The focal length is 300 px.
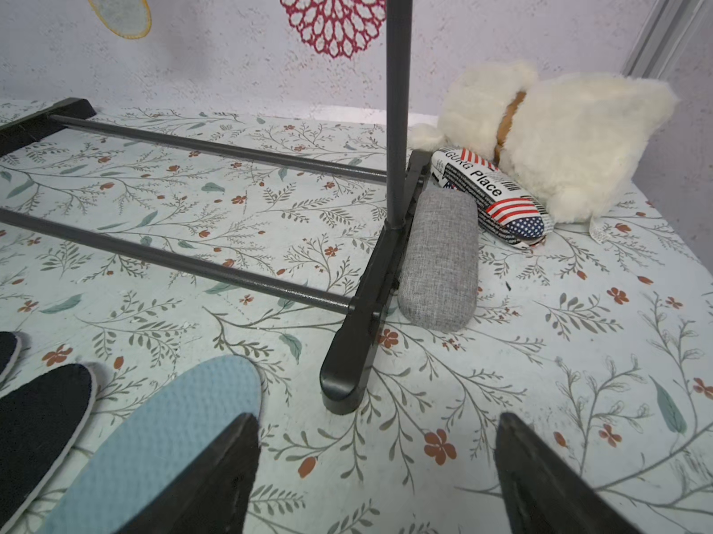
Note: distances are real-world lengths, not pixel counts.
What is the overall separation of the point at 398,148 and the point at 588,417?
21.9cm

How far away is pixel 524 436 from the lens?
8.1cm

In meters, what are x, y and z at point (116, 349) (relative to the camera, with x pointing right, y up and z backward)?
(-0.179, -0.058, -0.239)

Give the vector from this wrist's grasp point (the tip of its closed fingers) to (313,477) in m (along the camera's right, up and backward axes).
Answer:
(-0.032, -0.064, -0.081)

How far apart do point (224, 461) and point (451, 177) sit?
0.327 m

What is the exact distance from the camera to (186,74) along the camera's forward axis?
55.6 centimetres

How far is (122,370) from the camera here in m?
0.229

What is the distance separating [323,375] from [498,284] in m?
0.174

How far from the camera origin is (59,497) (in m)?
0.181

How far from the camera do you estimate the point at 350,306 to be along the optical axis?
0.749ft

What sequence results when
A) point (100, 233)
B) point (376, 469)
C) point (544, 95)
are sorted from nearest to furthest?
point (376, 469) < point (544, 95) < point (100, 233)

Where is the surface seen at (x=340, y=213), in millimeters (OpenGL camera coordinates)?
(-17, 57, -342)

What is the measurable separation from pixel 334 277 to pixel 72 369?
0.634ft

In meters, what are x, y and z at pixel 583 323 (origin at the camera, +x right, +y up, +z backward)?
(0.188, -0.043, -0.233)

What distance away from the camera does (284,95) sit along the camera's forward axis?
1.803 feet

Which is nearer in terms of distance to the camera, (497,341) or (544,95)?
(497,341)

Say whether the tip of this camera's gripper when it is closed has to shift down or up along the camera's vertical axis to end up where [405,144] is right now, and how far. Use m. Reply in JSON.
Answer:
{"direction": "up", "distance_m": 0.138}

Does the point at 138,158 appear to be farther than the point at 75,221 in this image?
Yes

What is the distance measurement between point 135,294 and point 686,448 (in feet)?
1.366

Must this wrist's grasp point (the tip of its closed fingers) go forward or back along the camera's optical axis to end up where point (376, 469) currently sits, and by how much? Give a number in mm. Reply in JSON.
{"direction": "forward", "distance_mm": 81}

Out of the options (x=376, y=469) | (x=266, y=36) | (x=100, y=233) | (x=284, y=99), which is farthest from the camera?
(x=284, y=99)

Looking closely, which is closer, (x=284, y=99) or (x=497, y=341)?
(x=497, y=341)

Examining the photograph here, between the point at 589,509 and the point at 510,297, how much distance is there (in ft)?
0.703

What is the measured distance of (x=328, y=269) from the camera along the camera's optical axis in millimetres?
285

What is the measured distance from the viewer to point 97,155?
45.1 cm

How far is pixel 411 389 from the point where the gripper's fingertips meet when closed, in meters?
0.119

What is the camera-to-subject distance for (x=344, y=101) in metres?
0.540
